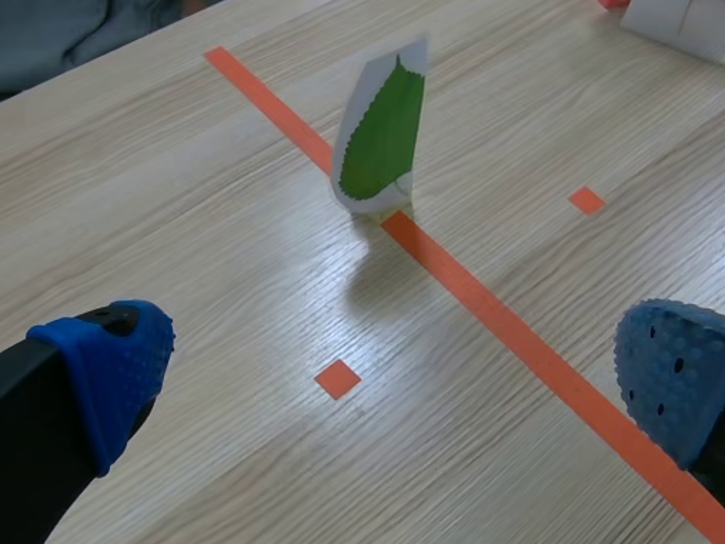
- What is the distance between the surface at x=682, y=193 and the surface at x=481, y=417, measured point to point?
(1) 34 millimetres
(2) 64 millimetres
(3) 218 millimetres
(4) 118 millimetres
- 3
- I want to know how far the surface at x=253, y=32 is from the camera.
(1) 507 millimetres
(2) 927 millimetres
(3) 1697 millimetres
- 1
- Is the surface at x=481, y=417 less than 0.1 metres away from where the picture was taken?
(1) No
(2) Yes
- 1
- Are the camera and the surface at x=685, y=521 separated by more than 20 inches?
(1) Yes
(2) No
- 2
